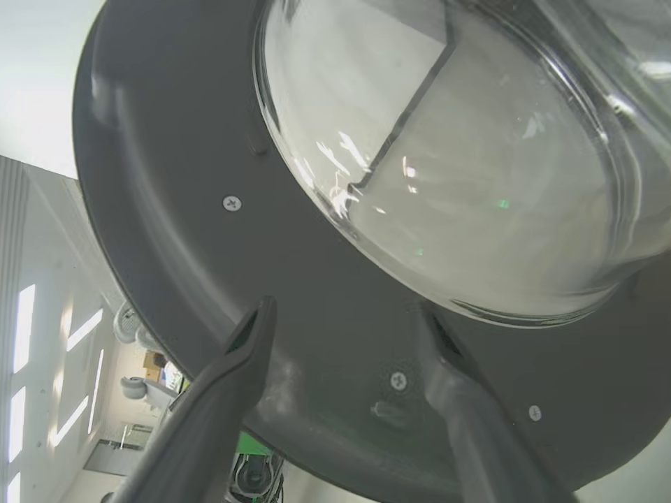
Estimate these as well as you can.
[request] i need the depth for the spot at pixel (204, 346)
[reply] 124 millimeters
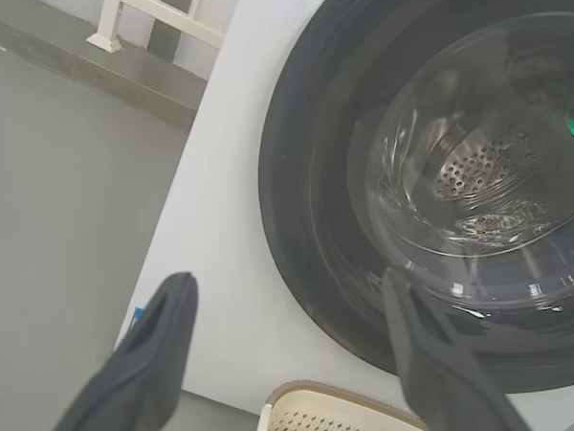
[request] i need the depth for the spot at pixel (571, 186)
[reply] 460 millimeters
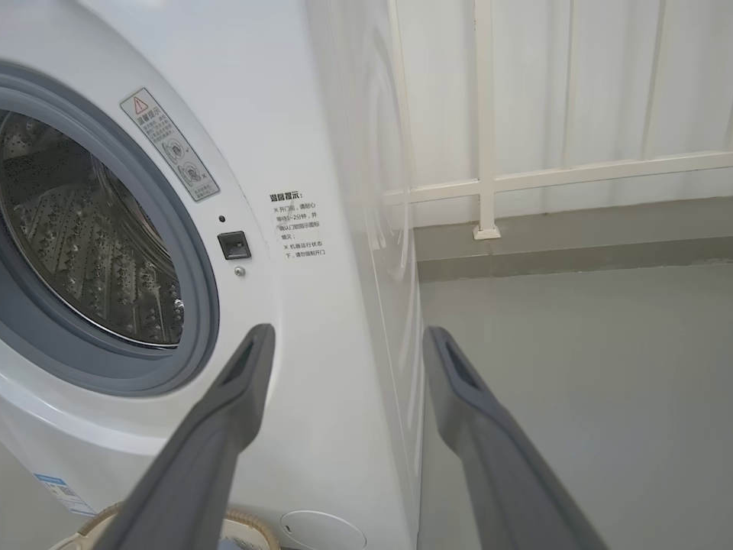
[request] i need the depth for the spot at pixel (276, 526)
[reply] 444 millimeters
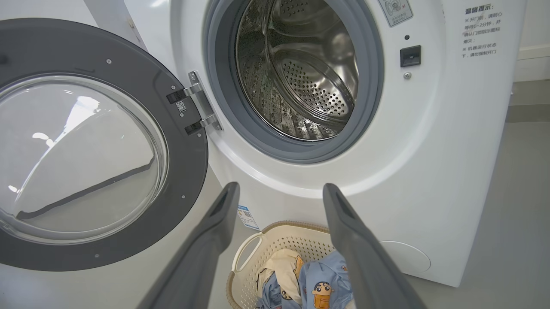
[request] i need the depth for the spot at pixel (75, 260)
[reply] 391 millimeters
